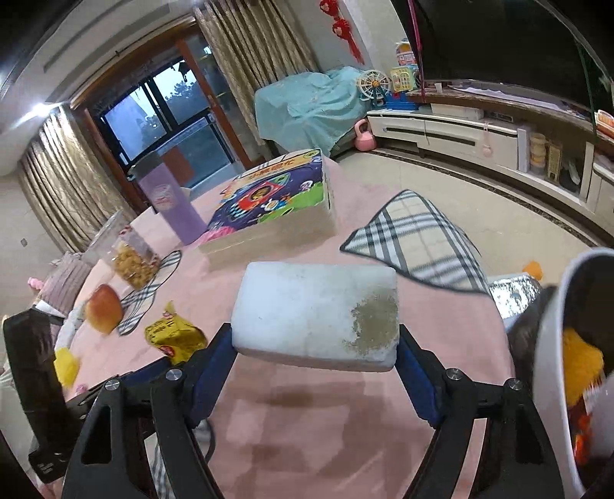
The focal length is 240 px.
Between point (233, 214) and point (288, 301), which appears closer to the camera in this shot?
point (288, 301)

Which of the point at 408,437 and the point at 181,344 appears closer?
the point at 408,437

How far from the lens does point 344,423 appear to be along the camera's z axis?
0.127 meters

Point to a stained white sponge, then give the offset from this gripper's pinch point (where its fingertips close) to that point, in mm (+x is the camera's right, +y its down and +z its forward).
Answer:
(315, 315), offset (0, -14, -28)

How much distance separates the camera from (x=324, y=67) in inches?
75.97

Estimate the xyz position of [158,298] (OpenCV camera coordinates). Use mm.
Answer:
(-253, 57, 327)

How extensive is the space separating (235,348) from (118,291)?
1.852 feet

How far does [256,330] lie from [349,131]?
184.7cm

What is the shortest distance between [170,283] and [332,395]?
12.89 inches

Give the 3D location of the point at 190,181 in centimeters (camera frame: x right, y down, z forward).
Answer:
(-199.4, -134.1, 333.1)

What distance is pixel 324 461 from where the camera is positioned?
0.364 ft

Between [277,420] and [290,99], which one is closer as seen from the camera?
[277,420]

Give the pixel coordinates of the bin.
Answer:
[553, 346]

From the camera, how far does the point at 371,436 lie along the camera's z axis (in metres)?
0.115

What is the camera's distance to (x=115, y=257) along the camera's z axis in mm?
351

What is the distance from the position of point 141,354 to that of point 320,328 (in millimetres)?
297

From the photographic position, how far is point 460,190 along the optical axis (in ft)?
3.241

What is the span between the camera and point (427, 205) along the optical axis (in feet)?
0.821

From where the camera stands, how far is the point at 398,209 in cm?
25.8
